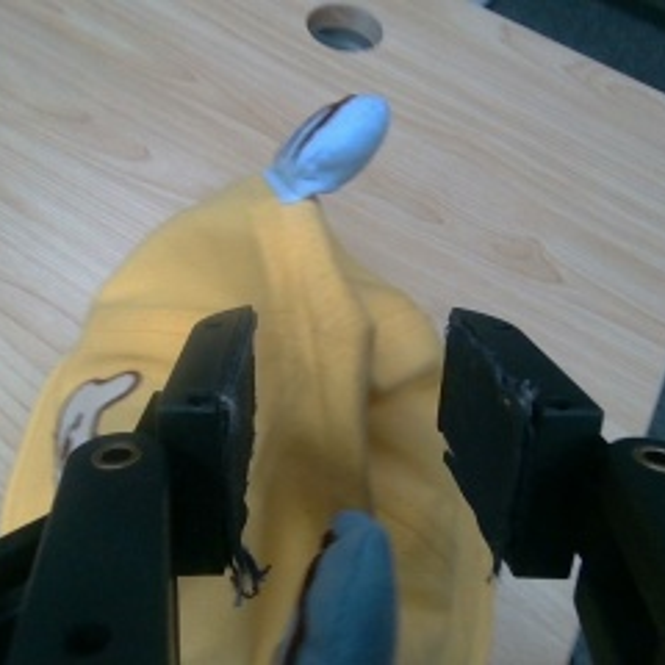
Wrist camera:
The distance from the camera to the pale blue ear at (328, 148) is 0.147m.
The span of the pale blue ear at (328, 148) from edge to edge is 0.018m.
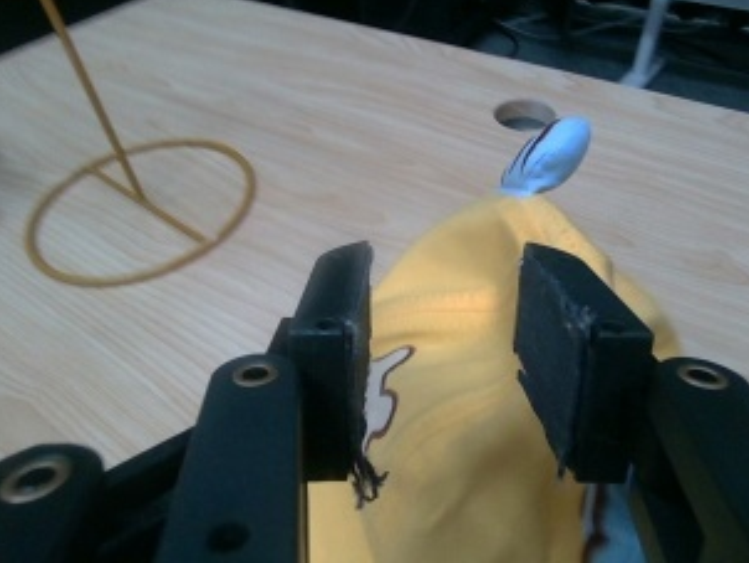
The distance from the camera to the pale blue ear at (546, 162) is 0.176m.
